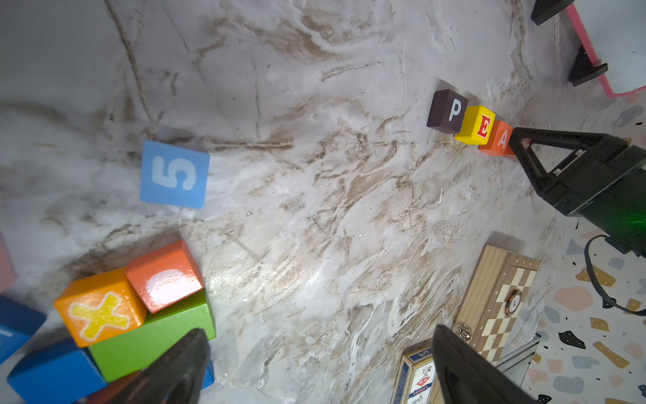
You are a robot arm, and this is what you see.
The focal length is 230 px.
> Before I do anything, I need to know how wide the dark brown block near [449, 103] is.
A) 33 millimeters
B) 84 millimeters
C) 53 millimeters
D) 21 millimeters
A)
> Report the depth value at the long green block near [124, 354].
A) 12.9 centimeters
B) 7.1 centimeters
A)
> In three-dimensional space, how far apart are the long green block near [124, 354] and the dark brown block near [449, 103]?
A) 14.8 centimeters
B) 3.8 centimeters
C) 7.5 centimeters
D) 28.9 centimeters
D)
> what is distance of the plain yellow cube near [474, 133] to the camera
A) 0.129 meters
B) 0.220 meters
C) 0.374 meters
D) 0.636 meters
B)
